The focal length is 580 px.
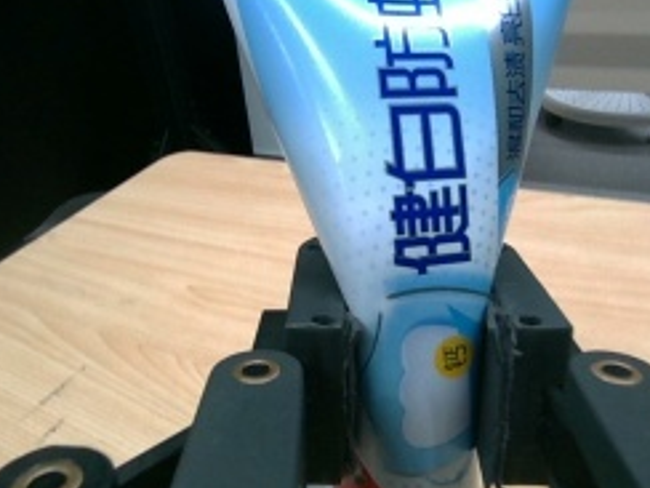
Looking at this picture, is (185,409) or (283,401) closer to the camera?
(283,401)

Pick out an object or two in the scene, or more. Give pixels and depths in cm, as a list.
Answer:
- blue-and-white toothpaste tube [414,124]: 7.6 cm

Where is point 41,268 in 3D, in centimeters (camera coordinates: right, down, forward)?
(-20.2, 1.7, 42.1)

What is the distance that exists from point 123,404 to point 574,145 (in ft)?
5.971

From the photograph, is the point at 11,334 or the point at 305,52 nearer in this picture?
the point at 305,52

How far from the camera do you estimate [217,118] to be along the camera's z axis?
1.620m

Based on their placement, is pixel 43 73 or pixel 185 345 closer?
pixel 185 345

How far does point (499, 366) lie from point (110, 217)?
1.462 ft

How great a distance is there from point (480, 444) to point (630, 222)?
0.345m

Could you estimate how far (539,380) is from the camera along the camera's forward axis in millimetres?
74

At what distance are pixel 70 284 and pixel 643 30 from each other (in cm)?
131.0

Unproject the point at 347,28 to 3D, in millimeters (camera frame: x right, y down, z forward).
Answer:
(3, -28, 75)

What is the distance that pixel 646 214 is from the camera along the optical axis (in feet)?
1.247

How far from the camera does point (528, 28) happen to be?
0.078 m

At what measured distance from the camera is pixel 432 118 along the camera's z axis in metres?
0.076

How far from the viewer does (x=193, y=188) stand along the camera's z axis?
501 millimetres

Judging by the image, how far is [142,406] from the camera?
11.57 inches

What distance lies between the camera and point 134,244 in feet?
1.423
